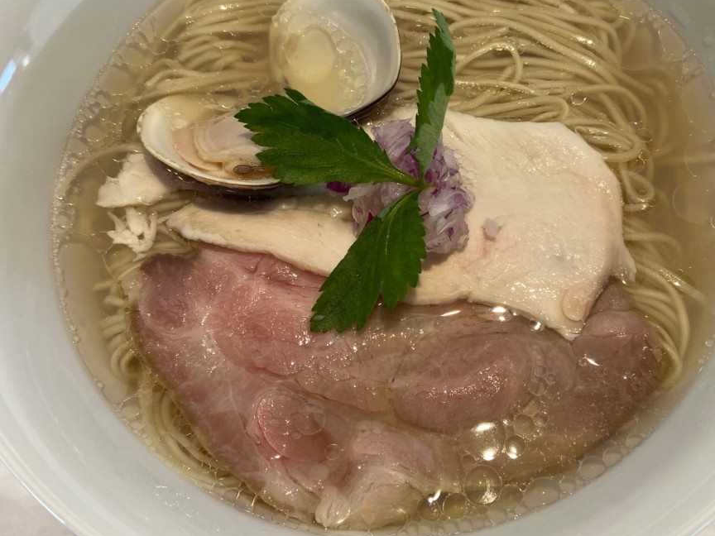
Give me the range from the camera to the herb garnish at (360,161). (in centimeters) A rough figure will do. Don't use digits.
Eighteen centimetres.
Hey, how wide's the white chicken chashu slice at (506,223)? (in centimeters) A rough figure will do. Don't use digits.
Five centimetres.
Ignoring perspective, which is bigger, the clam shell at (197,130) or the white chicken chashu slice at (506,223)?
The white chicken chashu slice.
